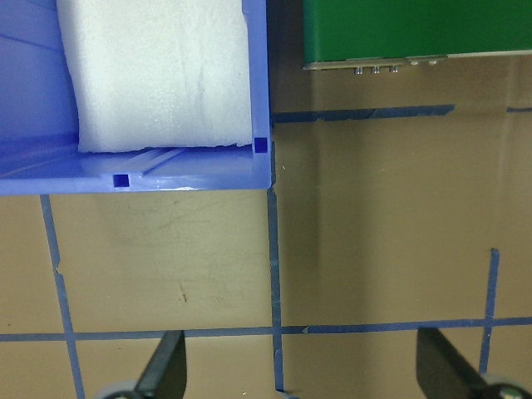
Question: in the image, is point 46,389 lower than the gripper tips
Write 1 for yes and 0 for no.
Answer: 1

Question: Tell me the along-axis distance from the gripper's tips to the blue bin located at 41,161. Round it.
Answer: 16cm

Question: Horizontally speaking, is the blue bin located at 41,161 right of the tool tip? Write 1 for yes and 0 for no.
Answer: 0

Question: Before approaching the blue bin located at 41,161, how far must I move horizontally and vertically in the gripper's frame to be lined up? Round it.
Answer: 20cm to the left, 7cm up

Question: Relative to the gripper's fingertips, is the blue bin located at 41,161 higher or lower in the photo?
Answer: higher

